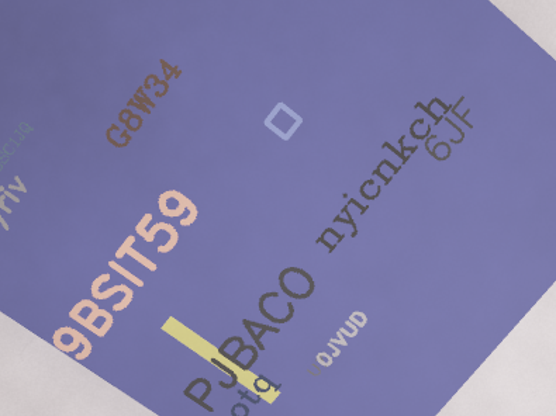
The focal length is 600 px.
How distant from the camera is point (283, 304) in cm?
18.9

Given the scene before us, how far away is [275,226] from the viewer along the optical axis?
0.183 metres

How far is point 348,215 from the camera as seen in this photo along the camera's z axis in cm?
18.3

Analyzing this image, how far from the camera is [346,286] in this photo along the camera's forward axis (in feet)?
0.617

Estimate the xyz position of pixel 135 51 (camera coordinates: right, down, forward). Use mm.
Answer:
(-40, -44, 170)

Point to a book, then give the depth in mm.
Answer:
[213,135], 176 mm

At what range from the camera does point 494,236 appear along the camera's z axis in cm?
18.6

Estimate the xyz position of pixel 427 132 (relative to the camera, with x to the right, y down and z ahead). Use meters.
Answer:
(0.045, -0.023, 0.178)

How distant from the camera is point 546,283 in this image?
19.0cm

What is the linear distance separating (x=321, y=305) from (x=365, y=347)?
20mm

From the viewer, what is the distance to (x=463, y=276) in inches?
7.43

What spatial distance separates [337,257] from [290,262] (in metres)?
0.014

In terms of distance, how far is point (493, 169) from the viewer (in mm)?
181
